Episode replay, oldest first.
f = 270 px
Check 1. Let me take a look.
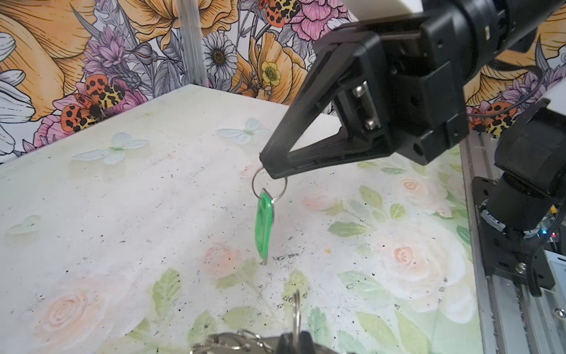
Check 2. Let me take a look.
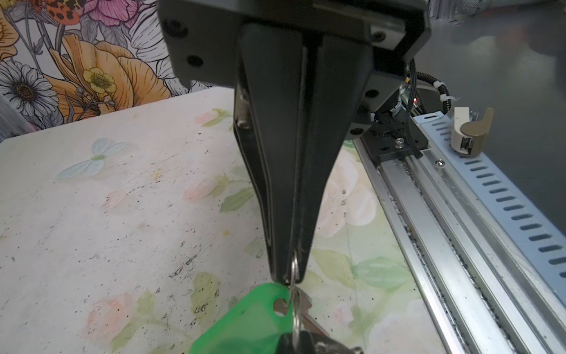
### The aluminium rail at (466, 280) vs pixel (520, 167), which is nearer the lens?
The aluminium rail at (466, 280).

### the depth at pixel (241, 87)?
10.0 centimeters.

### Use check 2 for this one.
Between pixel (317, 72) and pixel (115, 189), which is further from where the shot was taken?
Pixel (115, 189).

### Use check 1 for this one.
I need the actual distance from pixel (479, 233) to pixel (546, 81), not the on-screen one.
40.2 centimeters.

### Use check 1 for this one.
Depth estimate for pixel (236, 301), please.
28.3 centimeters.

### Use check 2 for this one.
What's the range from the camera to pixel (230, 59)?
11.2 centimeters.

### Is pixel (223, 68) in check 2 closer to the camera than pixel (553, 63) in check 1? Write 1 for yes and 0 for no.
1

